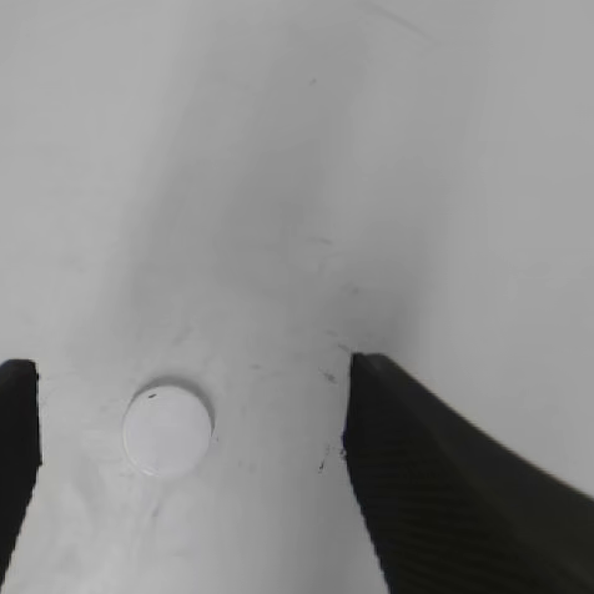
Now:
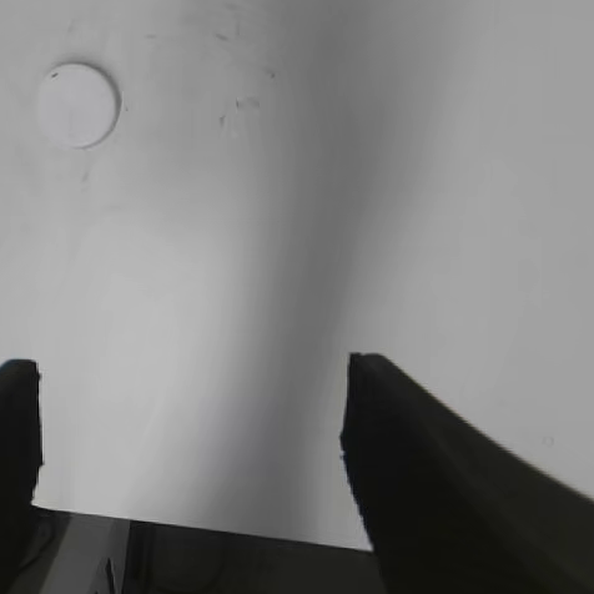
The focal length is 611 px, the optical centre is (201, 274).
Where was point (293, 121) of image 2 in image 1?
hidden
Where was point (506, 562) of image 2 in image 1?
on the gripper
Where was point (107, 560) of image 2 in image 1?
out of view
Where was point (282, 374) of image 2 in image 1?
out of view
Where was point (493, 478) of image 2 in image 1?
on the gripper
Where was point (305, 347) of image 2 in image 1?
out of view
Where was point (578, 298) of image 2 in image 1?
out of view
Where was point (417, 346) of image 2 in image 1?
out of view
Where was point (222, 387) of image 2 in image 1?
out of view
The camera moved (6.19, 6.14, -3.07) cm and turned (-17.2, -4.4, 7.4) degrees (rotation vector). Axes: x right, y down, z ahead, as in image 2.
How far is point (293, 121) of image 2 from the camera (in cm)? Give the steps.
Same point in image 1: hidden, so can't triangulate
Depth by eye: about 30.0 cm
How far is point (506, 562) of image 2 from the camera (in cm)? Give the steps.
Same point in image 1: it moves with the camera, so can't triangulate
Depth by eye: about 6.5 cm
